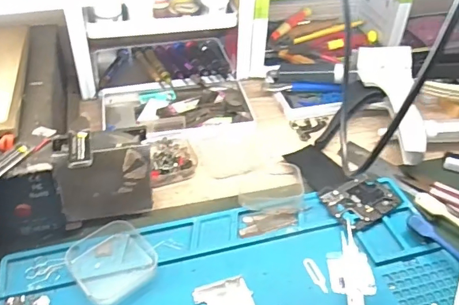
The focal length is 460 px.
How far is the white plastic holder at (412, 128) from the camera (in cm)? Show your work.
Edge pixels: (382, 46), (403, 164)
Real size: about 13.1 cm
Size in pixels = sqrt((403 - 382)^2 + (164 - 46)^2) = 120 px
Distance from the camera = focal length * real size / size in pixels = 460 * 13.1 / 120 = 50.2 cm
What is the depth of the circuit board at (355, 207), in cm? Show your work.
Edge pixels: (333, 217), (383, 183)
Real size: about 5.9 cm
Size in pixels = sqrt((383 - 333)^2 + (217 - 183)^2) = 60 px
Distance from the camera = focal length * real size / size in pixels = 460 * 5.9 / 60 = 45.2 cm
